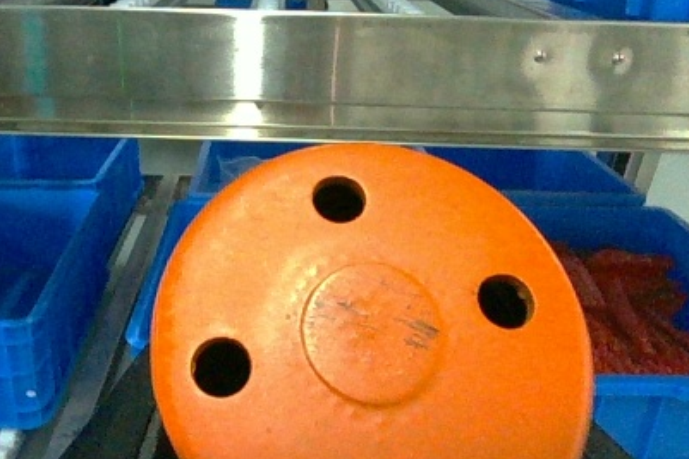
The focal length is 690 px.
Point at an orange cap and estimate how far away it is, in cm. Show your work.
Pixel: (371, 361)
Opposite edges: (153, 364), (590, 364)
Span in pixels = 590 - 153 = 437 px
True span ≈ 4.3 cm
Depth = focal length × true span / span in pixels = 690 × 4.3 / 437 = 6.8 cm
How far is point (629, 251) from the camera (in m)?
1.167
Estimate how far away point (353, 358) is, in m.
0.066
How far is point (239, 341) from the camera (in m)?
0.068
